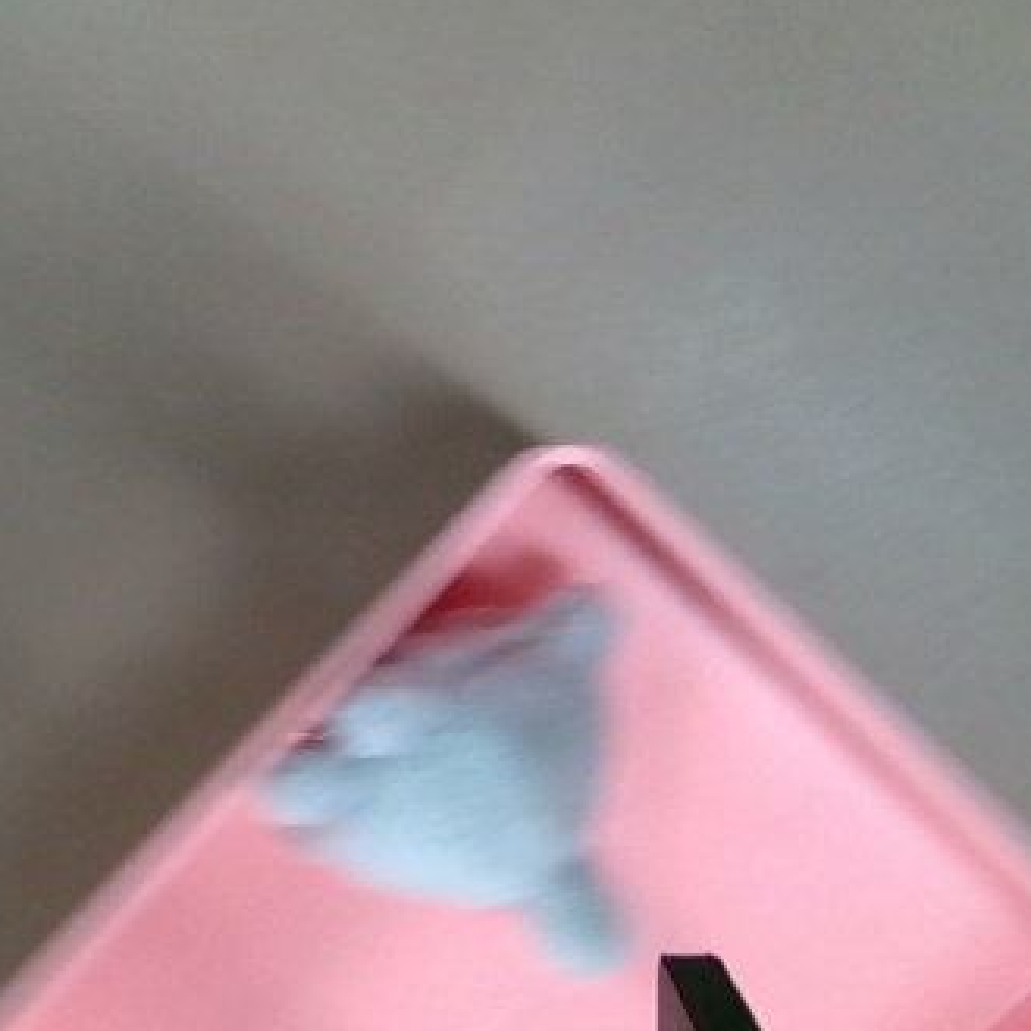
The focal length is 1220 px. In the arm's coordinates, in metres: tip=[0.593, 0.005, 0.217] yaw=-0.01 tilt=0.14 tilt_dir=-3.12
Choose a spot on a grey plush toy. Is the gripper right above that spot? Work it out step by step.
Grey plush toy: pixel (446, 785)
Going straight down, the gripper lands at: (406, 720)
Offset right in the image: about 0.008 m
Offset up in the image: about -0.019 m
Image right, in the arm's axes = (cos(yaw), sin(yaw)) = (cos(-0.01), sin(-0.01)) = (1.000, -0.010)
Image up, in the arm's axes = (-sin(yaw), cos(yaw)) = (0.010, 1.000)
Move = offset right * image right + offset up * image up = 0.008 * (1.000, -0.010) + (-0.019) * (0.010, 1.000) = (0.008, -0.019) m
Target = tip + move = (0.593, 0.005) + (0.008, -0.019) = (0.601, -0.014) m
Length of the move = sqrt(0.008^2 + (-0.019)^2) = 0.021 m
Lined up (within 0.02 m)? 0.021 >= 0.02, so no
